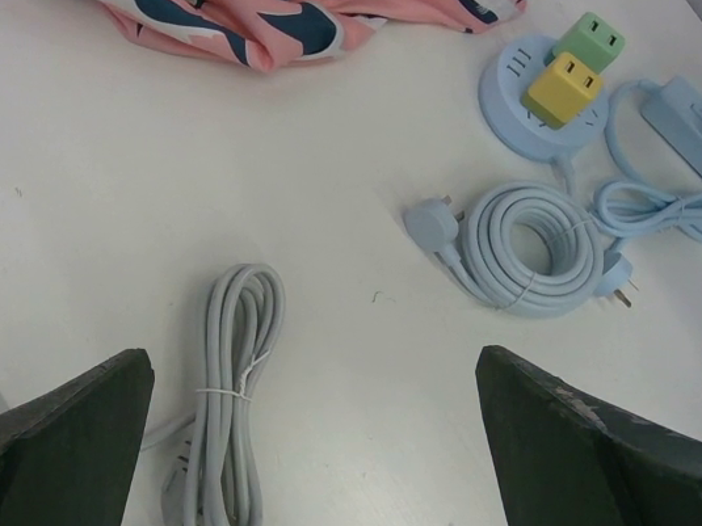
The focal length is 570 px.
Input: After exchanging the two side halves of this picture, would the right half contain the yellow plug @ (564, 88)?
Output: no
Input: Taking x to grow rightward, would the offset dx = x_object - x_centre for the round blue socket hub be negative or positive?
Output: positive
Input: Which side of the round blue socket hub do I nudge, left or right, so it ends up farther from the middle of the image?
Output: left
Input: If the gripper pushed the yellow plug @ (564, 88) sideways away from itself, which way would the yellow plug @ (564, 88) slide, right or left, from the camera's view?
Output: right
